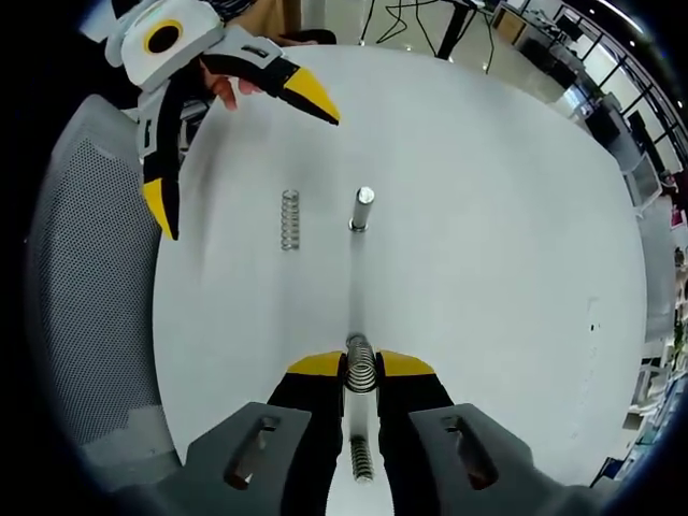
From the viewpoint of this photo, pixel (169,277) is eighteen centimetres away.
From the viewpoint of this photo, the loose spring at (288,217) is nineteen centimetres away.
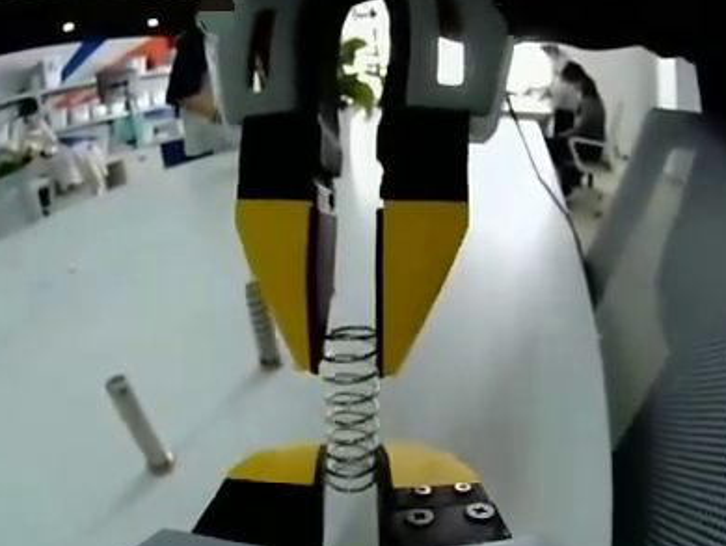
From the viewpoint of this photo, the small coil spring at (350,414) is ten centimetres away.
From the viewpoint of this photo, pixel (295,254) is ten centimetres away.
